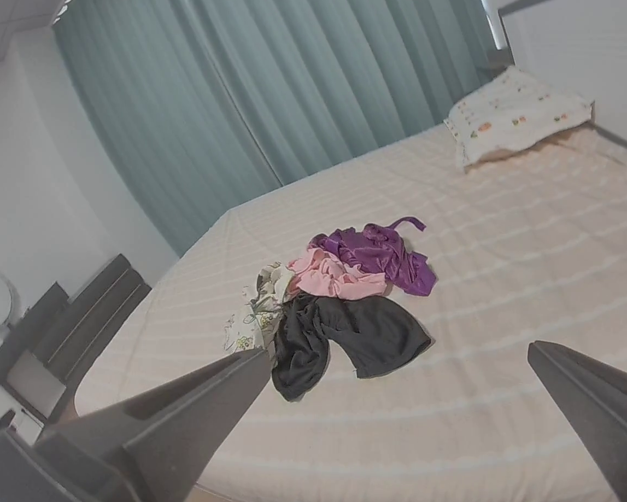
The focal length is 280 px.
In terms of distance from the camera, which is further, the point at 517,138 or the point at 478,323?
the point at 517,138

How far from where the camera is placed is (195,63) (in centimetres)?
175.0

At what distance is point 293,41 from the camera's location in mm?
1488

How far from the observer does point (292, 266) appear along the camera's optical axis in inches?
26.34

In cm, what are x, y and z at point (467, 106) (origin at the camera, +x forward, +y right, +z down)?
(98.5, 64.1, -61.9)

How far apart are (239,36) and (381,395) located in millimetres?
2048

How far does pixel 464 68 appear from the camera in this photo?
4.220 ft

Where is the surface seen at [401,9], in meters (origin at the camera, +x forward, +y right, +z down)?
(1.190, 0.420, -1.355)

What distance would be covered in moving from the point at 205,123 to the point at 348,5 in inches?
52.75

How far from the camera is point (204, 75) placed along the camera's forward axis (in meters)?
1.794

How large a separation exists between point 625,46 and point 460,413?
0.764 meters

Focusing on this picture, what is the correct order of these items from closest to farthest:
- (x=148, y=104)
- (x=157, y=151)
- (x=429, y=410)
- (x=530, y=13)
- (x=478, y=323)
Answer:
(x=429, y=410), (x=478, y=323), (x=530, y=13), (x=148, y=104), (x=157, y=151)

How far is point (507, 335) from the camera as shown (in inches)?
13.37

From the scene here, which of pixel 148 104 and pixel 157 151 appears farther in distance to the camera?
pixel 157 151

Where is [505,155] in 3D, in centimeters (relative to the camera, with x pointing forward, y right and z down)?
(66.2, 55.2, -27.2)

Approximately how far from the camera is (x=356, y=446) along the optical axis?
0.359m

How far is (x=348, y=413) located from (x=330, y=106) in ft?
5.652

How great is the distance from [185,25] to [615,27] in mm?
2332

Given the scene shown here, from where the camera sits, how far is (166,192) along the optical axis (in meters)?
2.617

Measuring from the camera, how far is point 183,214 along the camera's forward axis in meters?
2.722

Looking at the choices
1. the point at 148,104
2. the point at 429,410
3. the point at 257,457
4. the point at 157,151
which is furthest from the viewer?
the point at 157,151

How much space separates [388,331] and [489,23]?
5.705 ft

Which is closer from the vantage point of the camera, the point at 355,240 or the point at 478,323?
the point at 478,323
